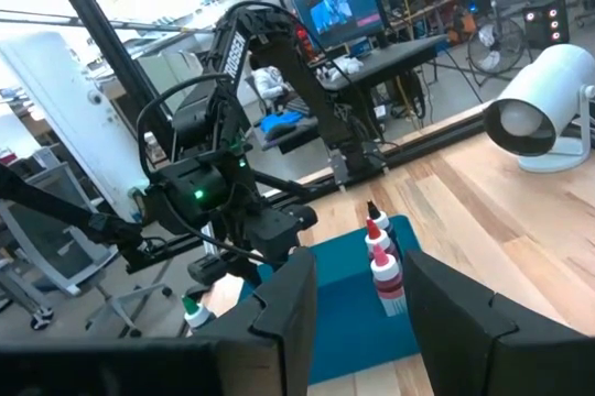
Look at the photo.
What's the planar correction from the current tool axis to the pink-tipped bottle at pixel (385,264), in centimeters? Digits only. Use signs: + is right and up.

+4.9, -13.7

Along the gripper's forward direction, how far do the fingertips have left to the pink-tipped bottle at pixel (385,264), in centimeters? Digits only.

22.8

